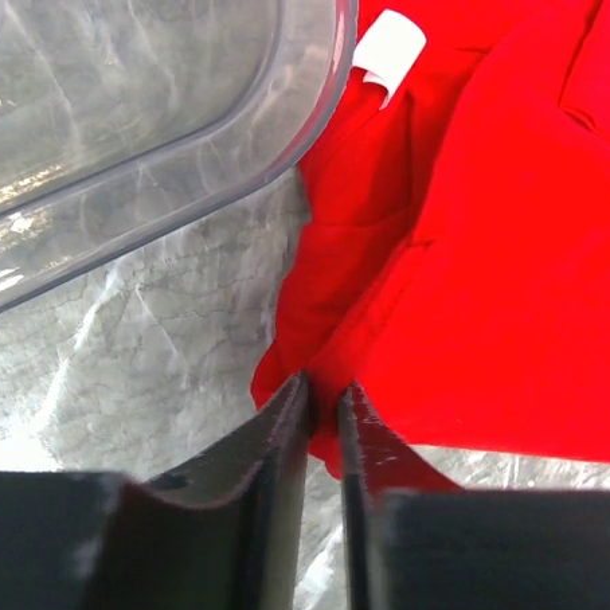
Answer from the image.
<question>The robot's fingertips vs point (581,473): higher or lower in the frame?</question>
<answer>Higher</answer>
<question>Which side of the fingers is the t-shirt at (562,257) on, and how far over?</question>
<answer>10.1 cm right</answer>
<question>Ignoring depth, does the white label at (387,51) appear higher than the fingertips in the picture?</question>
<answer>Yes</answer>
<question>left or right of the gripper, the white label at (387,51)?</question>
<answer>Right</answer>
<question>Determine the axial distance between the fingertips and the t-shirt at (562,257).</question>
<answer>9.1 cm</answer>
